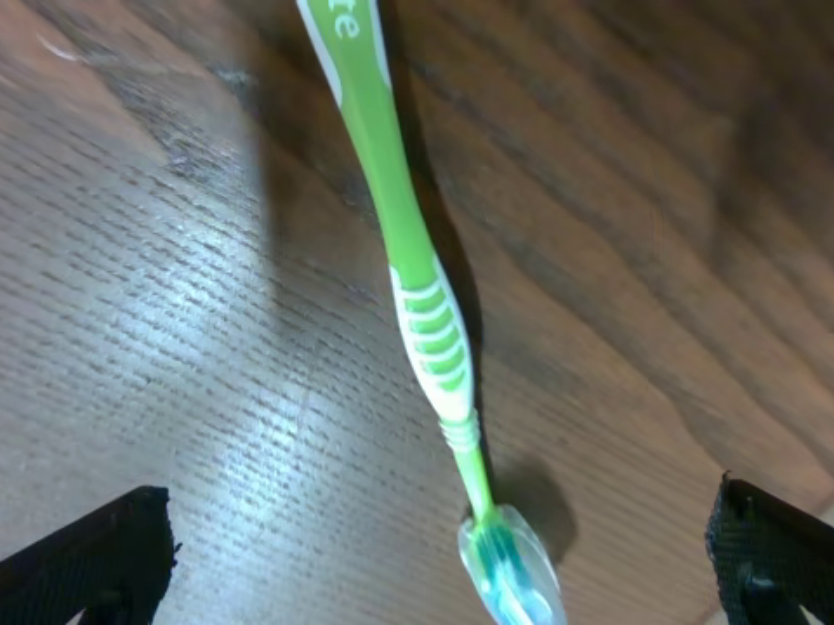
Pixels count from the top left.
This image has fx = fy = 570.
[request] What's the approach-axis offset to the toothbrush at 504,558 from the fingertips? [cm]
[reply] Counting only the direction the gripper points, the toothbrush at 504,558 is ahead of the jaw tips by 2.8 cm.
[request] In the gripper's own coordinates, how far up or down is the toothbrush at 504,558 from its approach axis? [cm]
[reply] For the arm to point straight at the toothbrush at 504,558, its up/down shift in the tool frame is 4.4 cm down.
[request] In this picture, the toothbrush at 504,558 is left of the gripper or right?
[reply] In this image, the toothbrush at 504,558 sits on the gripper's right.
